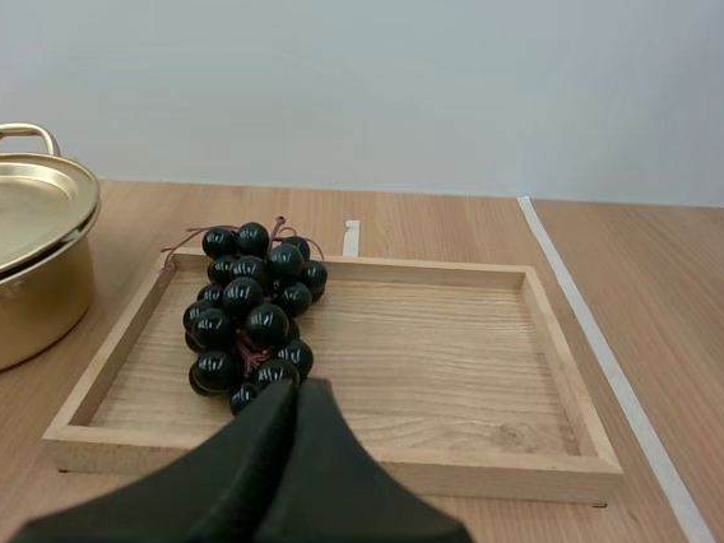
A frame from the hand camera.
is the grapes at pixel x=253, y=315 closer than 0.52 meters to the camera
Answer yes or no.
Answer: Yes.
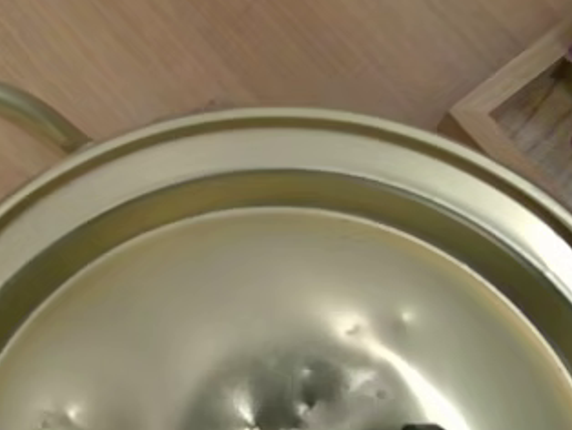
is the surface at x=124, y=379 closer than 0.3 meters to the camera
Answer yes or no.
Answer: Yes.
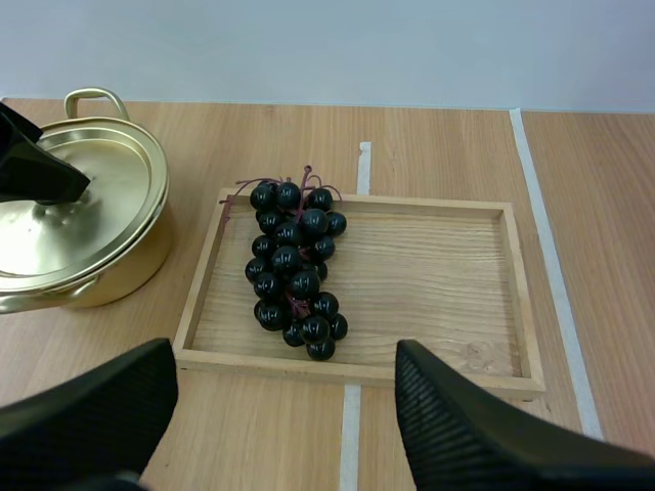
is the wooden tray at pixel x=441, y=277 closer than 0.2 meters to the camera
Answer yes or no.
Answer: No.
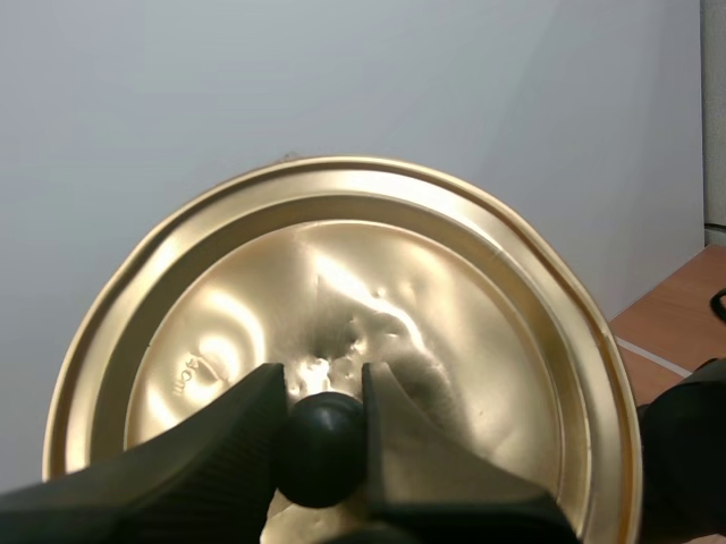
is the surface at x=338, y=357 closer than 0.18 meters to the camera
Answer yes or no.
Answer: Yes.
